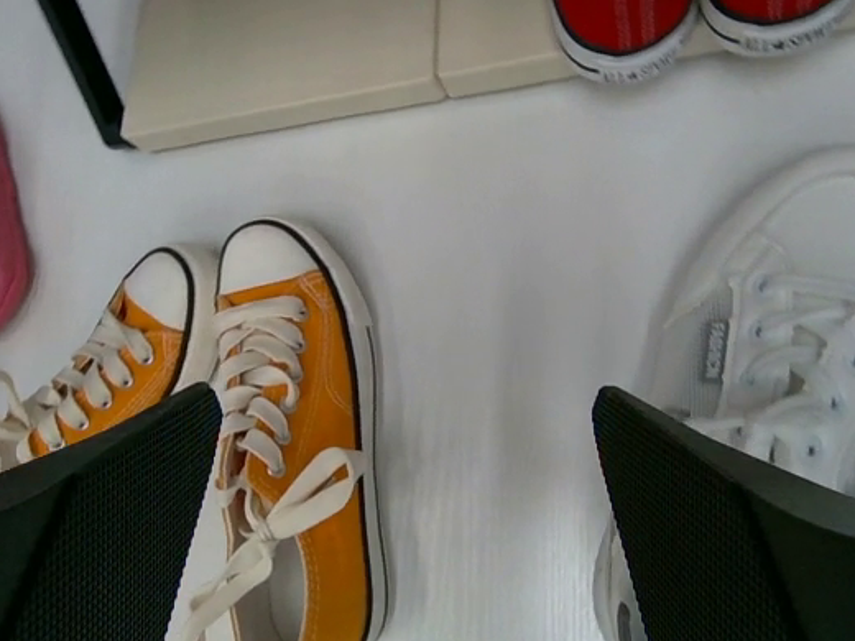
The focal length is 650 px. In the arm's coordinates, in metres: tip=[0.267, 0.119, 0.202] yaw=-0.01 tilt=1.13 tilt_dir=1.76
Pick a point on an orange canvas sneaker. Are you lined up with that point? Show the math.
Orange canvas sneaker: pixel (150, 349)
Where the gripper would land if lowered vertically: (560, 434)
Error right in the image ~ -0.221 m
Error up in the image ~ 0.050 m
Image right, in the arm's axes = (cos(yaw), sin(yaw)) = (cos(-0.01), sin(-0.01)) = (1.000, -0.010)
Image up, in the arm's axes = (-sin(yaw), cos(yaw)) = (0.010, 1.000)
Move = error right * image right + error up * image up = -0.221 * (1.000, -0.010) + 0.050 * (0.010, 1.000) = (-0.221, 0.052) m
New position = tip + move = (0.267, 0.119) + (-0.221, 0.052) = (0.046, 0.171) m
Distance to move = sqrt((-0.221)**2 + 0.052**2) = 0.227 m
Lined up (within 0.02 m)? 0.227 >= 0.02, so no
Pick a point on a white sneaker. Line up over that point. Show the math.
White sneaker: pixel (785, 329)
Where the gripper would land if lowered vertically: (560, 434)
Error right in the image ~ 0.097 m
Error up in the image ~ 0.035 m
Image right, in the arm's axes = (cos(yaw), sin(yaw)) = (cos(-0.01), sin(-0.01)) = (1.000, -0.010)
Image up, in the arm's axes = (-sin(yaw), cos(yaw)) = (0.010, 1.000)
Move = error right * image right + error up * image up = 0.097 * (1.000, -0.010) + 0.035 * (0.010, 1.000) = (0.097, 0.034) m
New position = tip + move = (0.267, 0.119) + (0.097, 0.034) = (0.364, 0.153) m
Distance to move = sqrt(0.097**2 + 0.034**2) = 0.103 m
Already lined up (within 0.02 m)? 0.103 >= 0.02, so no
